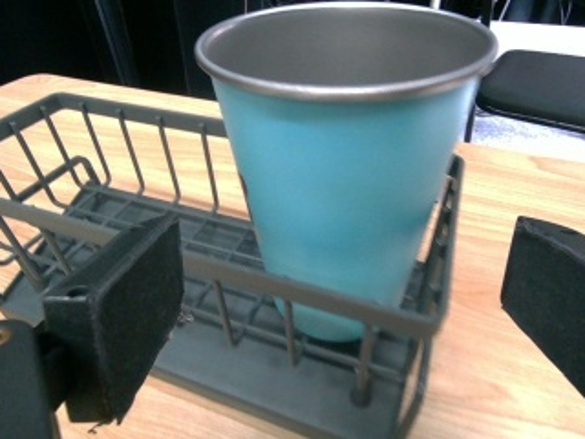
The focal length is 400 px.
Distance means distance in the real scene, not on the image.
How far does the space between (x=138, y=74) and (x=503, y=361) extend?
152.8cm

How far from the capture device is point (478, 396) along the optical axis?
0.630ft

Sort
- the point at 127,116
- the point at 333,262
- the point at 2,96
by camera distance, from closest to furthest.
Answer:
the point at 333,262
the point at 127,116
the point at 2,96

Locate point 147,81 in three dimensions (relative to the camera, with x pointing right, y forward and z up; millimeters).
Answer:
(-539, 1486, 513)

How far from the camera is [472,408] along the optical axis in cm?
18.7

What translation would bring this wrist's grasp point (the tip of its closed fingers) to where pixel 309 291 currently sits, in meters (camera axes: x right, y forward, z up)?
(-0.007, 0.005, -0.015)

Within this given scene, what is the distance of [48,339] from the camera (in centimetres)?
6.2

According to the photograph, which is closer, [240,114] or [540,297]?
[540,297]

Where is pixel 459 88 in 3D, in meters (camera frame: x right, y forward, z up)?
(0.040, 0.094, 0.031)

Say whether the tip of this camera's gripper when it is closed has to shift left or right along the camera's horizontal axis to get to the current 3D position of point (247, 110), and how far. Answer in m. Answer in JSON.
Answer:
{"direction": "left", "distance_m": 0.023}

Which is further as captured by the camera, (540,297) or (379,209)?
(379,209)

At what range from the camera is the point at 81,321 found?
0.197ft

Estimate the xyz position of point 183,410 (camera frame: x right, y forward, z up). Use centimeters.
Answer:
(-5.2, 19.2, -9.2)

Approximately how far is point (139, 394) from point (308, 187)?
15.6cm

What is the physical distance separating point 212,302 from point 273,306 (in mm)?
32

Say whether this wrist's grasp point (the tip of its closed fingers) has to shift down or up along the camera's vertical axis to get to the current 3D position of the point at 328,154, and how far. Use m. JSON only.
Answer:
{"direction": "up", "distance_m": 0.022}

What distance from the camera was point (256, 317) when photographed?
0.20m

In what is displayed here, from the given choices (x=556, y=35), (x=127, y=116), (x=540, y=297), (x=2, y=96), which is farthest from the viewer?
(x=556, y=35)

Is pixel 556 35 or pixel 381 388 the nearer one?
pixel 381 388

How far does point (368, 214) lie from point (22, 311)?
0.21 metres

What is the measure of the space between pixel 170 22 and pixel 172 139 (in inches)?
42.23

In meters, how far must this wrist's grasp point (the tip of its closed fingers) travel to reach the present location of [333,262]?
0.02

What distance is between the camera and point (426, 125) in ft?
0.32

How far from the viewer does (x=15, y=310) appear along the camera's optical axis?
8.89 inches

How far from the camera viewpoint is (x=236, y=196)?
12.73 inches

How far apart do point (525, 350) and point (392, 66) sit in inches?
6.54

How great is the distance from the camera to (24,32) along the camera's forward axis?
3.817 ft
